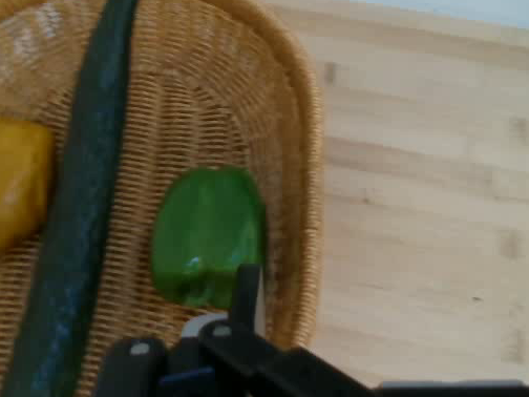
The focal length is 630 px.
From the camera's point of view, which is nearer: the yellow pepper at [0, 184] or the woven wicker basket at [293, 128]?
Closer: the yellow pepper
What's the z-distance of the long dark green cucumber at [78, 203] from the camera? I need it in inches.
I'd say 14.8 inches.
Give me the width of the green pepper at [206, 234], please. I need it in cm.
Probably around 6.7 centimetres.
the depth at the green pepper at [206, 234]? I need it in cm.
Roughly 35.9 centimetres from the viewpoint.
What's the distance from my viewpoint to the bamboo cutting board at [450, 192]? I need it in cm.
The depth is 47.9 centimetres.
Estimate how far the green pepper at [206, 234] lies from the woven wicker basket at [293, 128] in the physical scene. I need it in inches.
The distance is about 4.5 inches.
